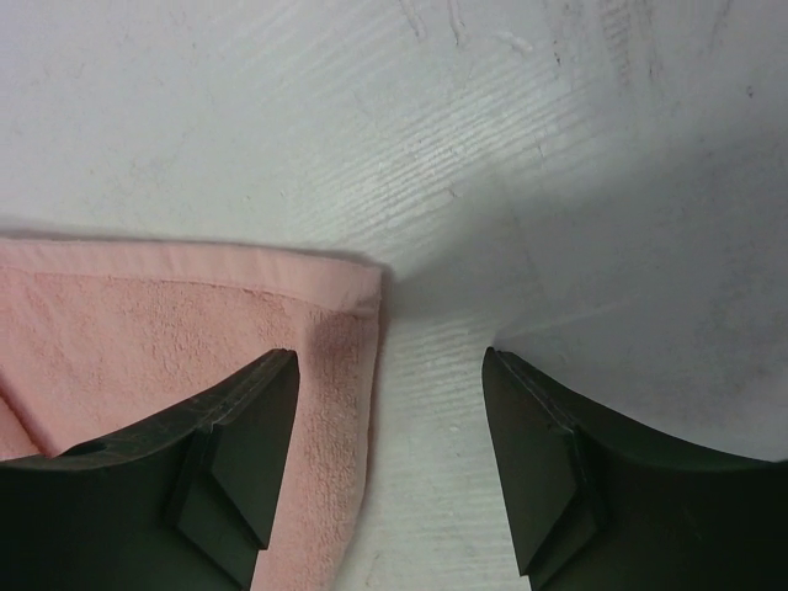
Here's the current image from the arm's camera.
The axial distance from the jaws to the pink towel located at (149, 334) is 0.037 metres.
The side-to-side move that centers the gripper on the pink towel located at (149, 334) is 0.100 metres to the left.
